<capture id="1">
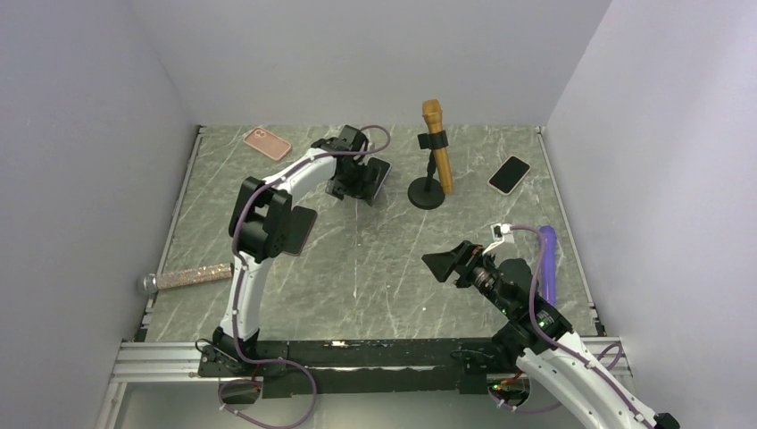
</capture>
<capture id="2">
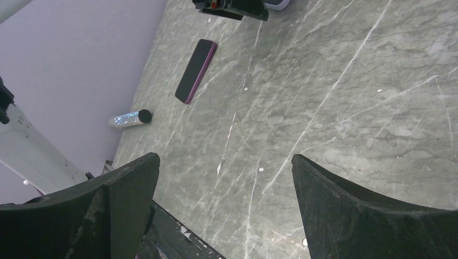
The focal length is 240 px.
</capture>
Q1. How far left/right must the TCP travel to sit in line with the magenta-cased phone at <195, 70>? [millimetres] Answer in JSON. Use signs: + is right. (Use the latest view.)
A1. {"right_mm": -78}

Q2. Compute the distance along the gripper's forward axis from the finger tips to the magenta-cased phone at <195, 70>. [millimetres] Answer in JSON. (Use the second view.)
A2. {"result_mm": 344}

